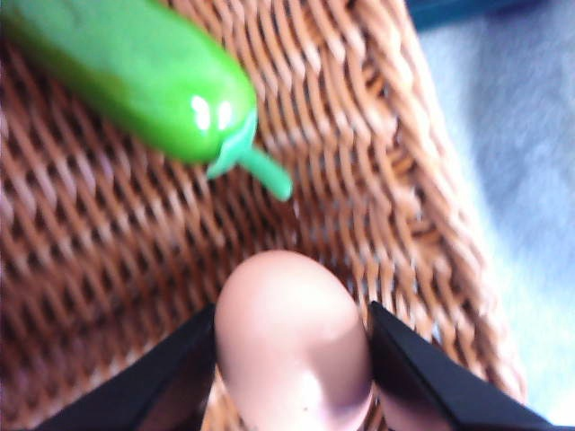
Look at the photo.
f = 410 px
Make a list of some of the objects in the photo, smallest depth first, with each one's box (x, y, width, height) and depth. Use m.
- green toy eggplant: [1, 0, 291, 200]; 0.092 m
- brown wicker basket: [0, 0, 525, 429]; 0.120 m

